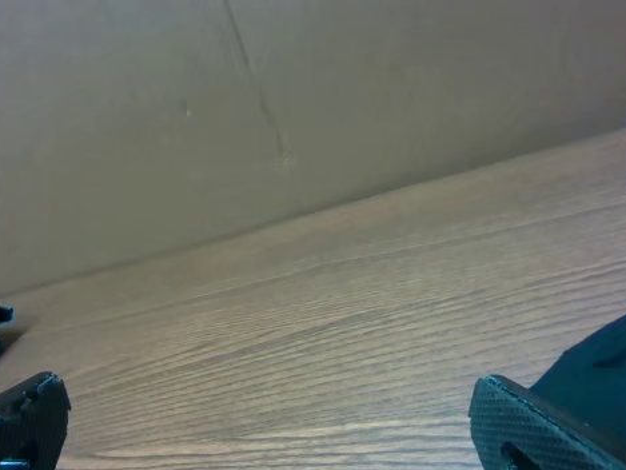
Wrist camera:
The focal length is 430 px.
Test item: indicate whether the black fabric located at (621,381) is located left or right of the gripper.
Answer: Right
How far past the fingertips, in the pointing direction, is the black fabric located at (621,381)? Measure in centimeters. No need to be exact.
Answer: 12 centimeters
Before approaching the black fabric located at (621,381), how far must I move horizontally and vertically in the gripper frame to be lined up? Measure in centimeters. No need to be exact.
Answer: 20 centimeters to the right and 11 centimeters down
